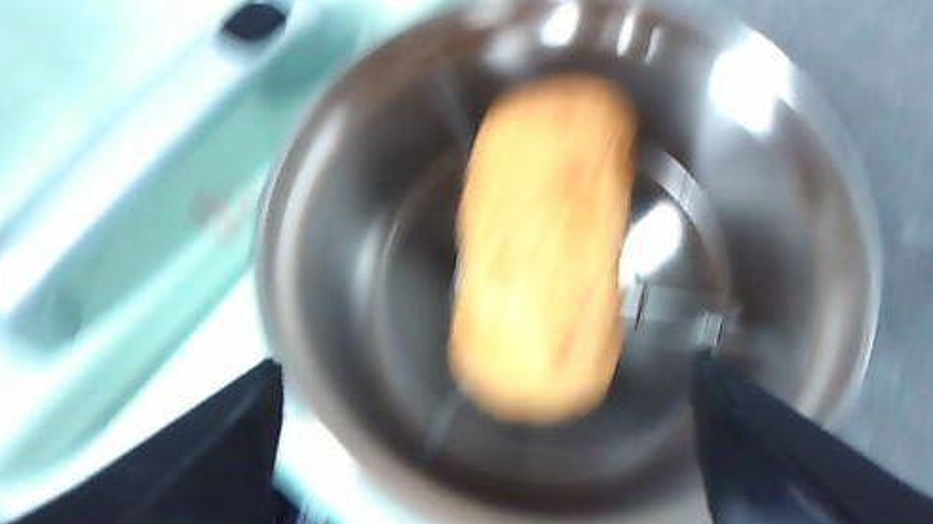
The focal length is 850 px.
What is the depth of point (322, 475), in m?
0.28
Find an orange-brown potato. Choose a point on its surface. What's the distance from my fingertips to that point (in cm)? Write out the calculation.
Where the fingertips would meet: pixel (489, 385), depth ~ 12.3 cm
Orange-brown potato: pixel (533, 354), depth ~ 22.0 cm
Ahead = object depth - fingertip depth = 22.0 - 12.3 = 9.7 cm
Right of the fingertips ~ 1.2 cm
Down from the fingertips ~ 1.5 cm
Straight-line distance = sqrt(ahead**2 + right**2 + down**2) = sqrt(9.7**2 + 1.2**2 + 1.5**2) = 9.9 cm
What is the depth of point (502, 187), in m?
0.23
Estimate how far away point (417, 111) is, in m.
0.25
